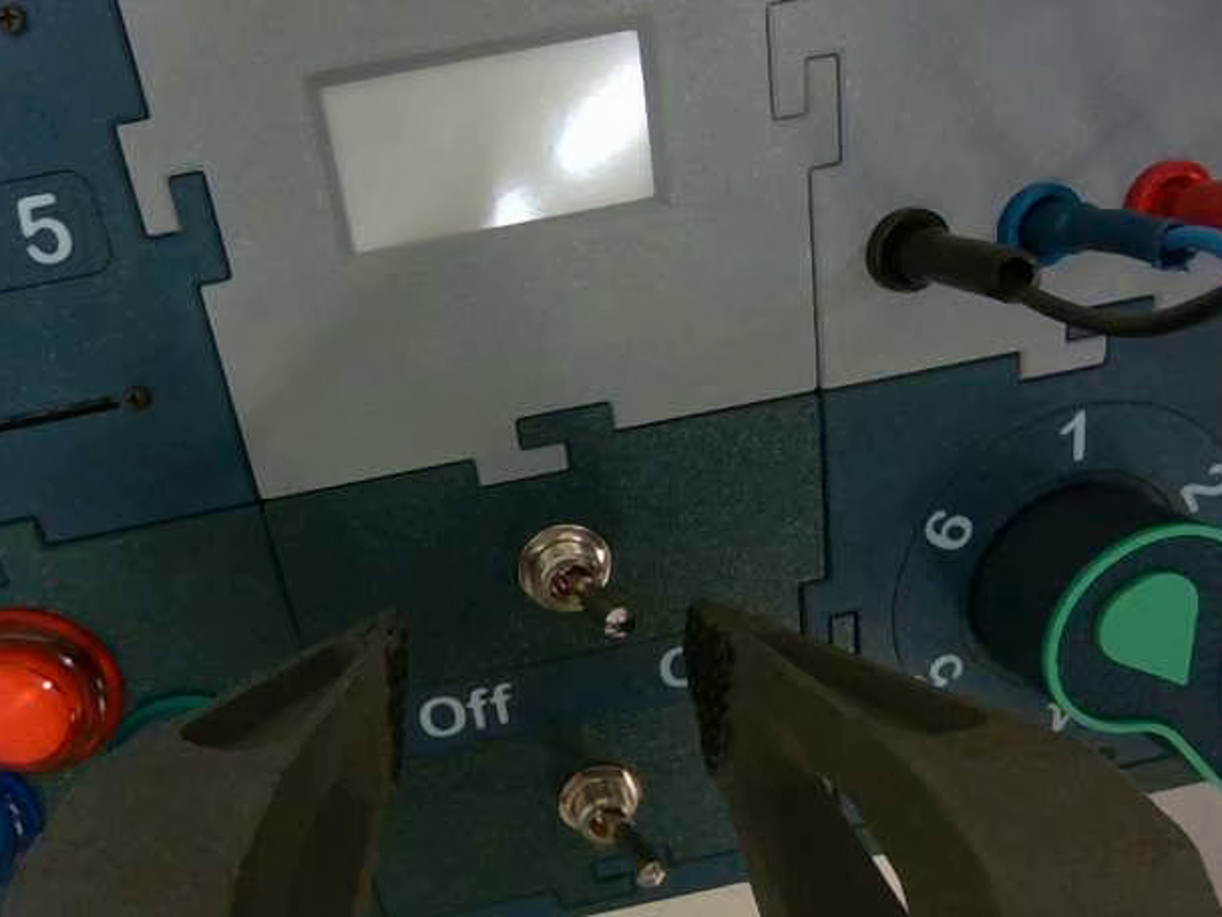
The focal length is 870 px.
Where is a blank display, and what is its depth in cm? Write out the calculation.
Pixel: (483, 137)
Endpoints: (332, 168), (647, 113)
Span in the image = √((647 - 332)² + (168 - 113)²) = 320 px
Real span ≈ 5.0 cm
Depth = focal length · real span / span in the image = 870 · 5.0 / 320 = 13.6 cm
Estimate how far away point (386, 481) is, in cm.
15.3
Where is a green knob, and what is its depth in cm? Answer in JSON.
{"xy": [1152, 634], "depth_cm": 15.5}
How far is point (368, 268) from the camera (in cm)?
14.0
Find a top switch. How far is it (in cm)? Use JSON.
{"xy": [565, 568], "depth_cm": 15.7}
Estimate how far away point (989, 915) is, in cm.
7.0
